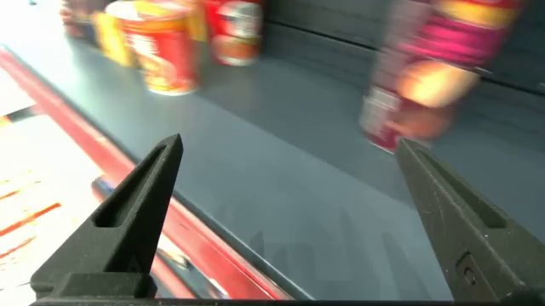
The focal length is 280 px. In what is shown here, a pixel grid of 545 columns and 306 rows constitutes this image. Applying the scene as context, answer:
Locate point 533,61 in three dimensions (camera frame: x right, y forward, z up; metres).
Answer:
(0.297, 0.311, 0.104)

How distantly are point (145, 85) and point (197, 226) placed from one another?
0.27m

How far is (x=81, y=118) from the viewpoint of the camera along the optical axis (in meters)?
0.39

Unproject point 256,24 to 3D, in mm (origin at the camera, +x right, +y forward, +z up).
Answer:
(-25, 458, 214)

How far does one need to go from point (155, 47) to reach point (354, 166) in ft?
1.00

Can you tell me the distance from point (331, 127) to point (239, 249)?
18.8 centimetres

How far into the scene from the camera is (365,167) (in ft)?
1.00

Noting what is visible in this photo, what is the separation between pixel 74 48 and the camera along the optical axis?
527 mm

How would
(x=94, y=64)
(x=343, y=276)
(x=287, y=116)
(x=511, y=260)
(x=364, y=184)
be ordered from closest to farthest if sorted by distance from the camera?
(x=511, y=260) < (x=343, y=276) < (x=364, y=184) < (x=287, y=116) < (x=94, y=64)

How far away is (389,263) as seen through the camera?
231 millimetres

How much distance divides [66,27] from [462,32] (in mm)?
685

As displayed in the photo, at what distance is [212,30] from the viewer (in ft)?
1.48

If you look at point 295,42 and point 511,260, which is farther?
point 295,42

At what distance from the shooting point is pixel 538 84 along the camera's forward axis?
1.054ft

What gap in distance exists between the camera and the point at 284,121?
36.1 cm

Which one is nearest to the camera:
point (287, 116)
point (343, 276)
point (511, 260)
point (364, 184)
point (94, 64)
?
point (511, 260)

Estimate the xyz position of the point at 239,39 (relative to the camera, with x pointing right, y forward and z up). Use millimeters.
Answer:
(-52, 452, 185)

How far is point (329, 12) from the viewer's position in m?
0.40

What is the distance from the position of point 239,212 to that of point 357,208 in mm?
114

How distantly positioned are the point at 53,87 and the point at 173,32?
0.773 ft

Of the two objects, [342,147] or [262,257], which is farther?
[342,147]

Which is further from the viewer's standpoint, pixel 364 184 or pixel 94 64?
pixel 94 64

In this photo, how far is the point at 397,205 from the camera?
27.0 centimetres
